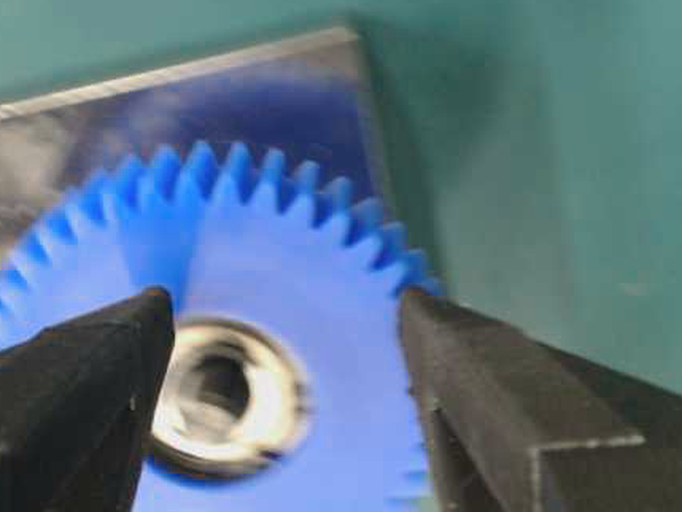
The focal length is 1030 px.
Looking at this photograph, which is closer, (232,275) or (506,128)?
(232,275)

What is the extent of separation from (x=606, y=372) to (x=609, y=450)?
2.4 cm

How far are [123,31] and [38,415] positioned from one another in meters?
0.144

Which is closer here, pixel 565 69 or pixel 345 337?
pixel 345 337

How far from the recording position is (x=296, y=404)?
0.555 feet

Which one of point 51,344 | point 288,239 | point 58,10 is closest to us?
point 51,344

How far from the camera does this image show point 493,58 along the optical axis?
22.9 centimetres

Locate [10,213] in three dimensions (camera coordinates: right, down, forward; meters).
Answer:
(-0.070, -0.009, 0.217)

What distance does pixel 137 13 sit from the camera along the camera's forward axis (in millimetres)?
224

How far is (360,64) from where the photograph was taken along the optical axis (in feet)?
0.684

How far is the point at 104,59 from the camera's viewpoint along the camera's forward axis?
0.228m

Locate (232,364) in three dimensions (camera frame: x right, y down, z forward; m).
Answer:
(-0.017, 0.018, 0.166)

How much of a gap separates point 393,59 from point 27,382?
142 millimetres

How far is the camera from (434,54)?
228 millimetres

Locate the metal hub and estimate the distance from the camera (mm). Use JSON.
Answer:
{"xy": [229, 398], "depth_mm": 169}

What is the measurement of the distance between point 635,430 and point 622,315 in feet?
0.538

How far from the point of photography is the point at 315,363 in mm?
166

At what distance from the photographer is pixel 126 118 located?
210mm
